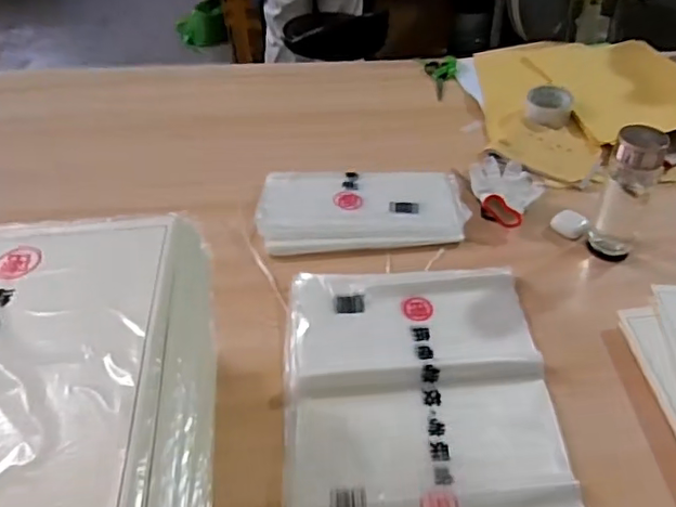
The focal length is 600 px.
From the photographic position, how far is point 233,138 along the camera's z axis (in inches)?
48.16

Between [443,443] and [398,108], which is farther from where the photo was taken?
[398,108]

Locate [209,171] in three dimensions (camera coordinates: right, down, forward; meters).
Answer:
(-0.242, -0.157, 1.191)

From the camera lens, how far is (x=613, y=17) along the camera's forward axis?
244.9 centimetres

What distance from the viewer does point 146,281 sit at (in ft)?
1.69

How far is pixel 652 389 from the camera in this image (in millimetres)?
656

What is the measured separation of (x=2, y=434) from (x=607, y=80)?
117.3cm

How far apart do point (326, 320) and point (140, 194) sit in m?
0.53

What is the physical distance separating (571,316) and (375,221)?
0.32 meters

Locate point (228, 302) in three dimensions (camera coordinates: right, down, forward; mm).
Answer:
(-141, 64, 805)

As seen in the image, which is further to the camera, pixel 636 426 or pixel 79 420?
pixel 636 426

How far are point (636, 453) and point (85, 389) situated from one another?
0.53m

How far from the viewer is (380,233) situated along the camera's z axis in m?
0.89

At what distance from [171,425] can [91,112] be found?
826mm

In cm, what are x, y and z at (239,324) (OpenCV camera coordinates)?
(-12.2, 9.0, 77.8)

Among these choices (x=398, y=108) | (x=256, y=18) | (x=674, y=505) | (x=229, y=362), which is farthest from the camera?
(x=256, y=18)

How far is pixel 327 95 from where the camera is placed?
50.77 inches

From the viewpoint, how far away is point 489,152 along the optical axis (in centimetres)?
103.0

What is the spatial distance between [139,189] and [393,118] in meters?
0.51

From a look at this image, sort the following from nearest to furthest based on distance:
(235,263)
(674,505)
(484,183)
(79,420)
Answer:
(79,420) < (674,505) < (235,263) < (484,183)

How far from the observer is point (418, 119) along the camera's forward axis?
4.052 feet

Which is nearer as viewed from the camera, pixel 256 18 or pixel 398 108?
pixel 398 108

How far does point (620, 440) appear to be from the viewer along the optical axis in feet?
2.03
